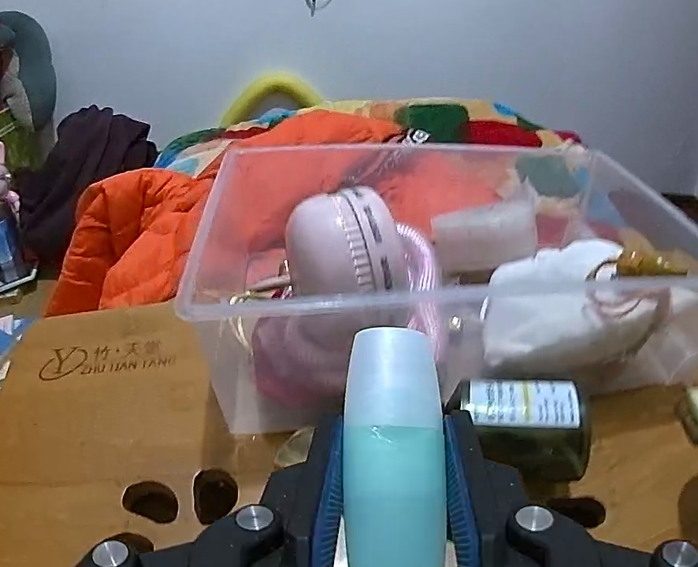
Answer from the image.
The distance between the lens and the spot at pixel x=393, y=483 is 10.3 centimeters.
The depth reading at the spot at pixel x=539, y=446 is 15.9 centimeters.
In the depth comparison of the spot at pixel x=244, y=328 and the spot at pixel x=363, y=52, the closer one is the spot at pixel x=244, y=328.
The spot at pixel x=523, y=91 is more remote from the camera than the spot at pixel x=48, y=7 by 46.5 centimeters.
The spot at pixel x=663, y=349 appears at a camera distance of 20.6 centimeters.
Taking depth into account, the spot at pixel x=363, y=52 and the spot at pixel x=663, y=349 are 169.3 centimeters apart.
